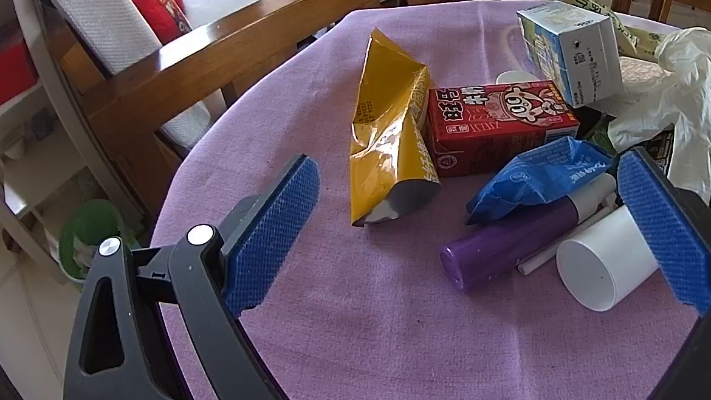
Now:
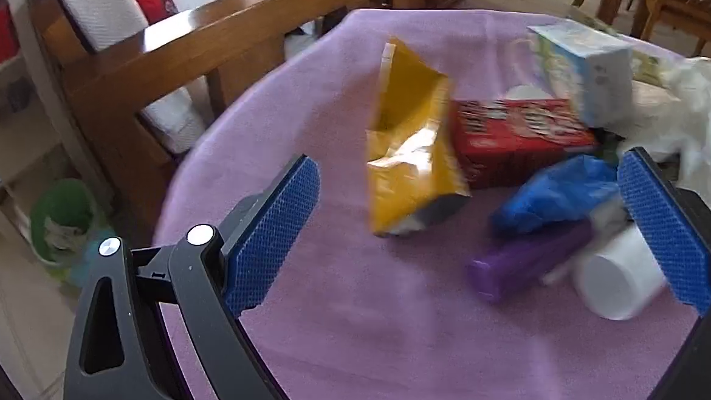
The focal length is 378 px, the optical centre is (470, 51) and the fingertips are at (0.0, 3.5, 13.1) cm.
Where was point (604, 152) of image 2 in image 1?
[594, 133]
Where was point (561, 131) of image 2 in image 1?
[543, 113]
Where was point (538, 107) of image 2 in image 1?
[521, 91]
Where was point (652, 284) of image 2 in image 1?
[638, 272]
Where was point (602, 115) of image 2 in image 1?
[585, 94]
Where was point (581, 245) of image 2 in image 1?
[565, 232]
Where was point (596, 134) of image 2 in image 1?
[580, 114]
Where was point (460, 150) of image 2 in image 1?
[437, 138]
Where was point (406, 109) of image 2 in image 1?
[386, 100]
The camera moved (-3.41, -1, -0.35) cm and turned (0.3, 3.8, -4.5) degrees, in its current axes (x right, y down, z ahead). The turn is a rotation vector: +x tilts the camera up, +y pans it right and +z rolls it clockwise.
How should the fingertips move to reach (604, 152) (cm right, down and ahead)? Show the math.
Same point in image 1: (594, 133)
Lens distortion: too large to triangulate
Depth ≈ 24.1 cm
Right of the camera ≈ 9.2 cm
Down from the camera ≈ 6.9 cm
From the fingertips = (right, down, depth) − fingertips = (9.2, 6.9, 24.1) − (0.0, 3.5, 13.1) = (9.2, 3.4, 11.0) cm
Between the fingers? no
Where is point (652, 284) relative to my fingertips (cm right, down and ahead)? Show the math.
Same point in image 1: (638, 272)
Lens distortion: too large to triangulate
Depth ≈ 16.0 cm
Right of the camera ≈ 10.0 cm
Down from the camera ≈ 12.7 cm
From the fingertips = (right, down, depth) − fingertips = (10.0, 12.7, 16.0) − (0.0, 3.5, 13.1) = (10.0, 9.2, 2.9) cm
Between the fingers? no
